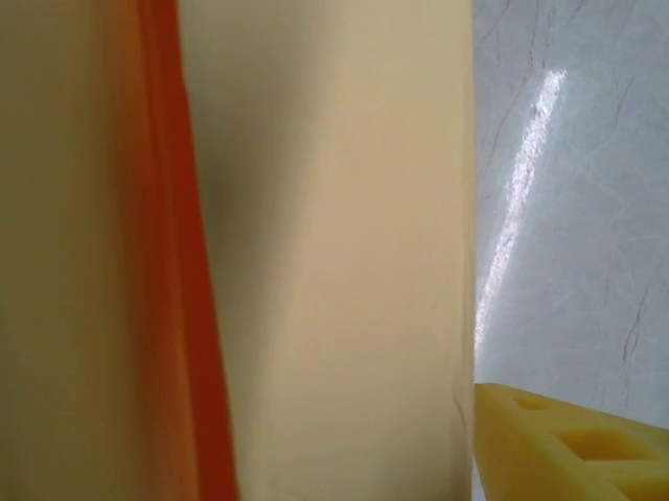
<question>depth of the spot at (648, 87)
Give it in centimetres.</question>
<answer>15.7 centimetres</answer>
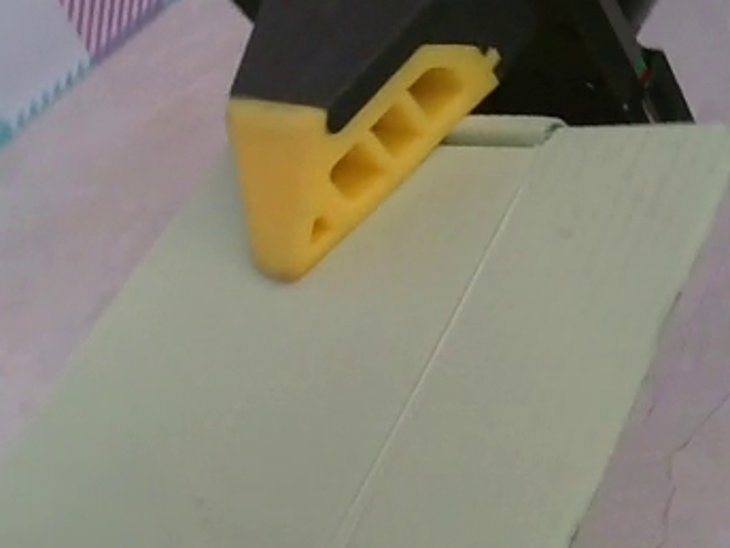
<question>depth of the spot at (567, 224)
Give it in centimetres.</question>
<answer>14.5 centimetres</answer>
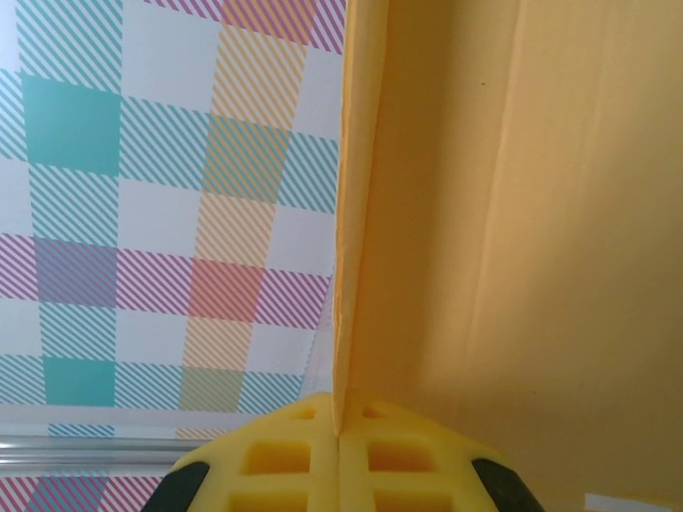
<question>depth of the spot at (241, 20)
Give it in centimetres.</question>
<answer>40.5 centimetres</answer>
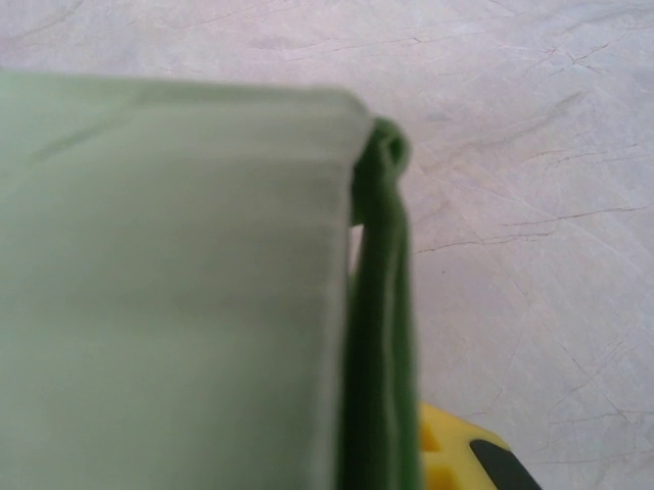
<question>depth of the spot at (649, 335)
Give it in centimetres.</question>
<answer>15.9 centimetres</answer>
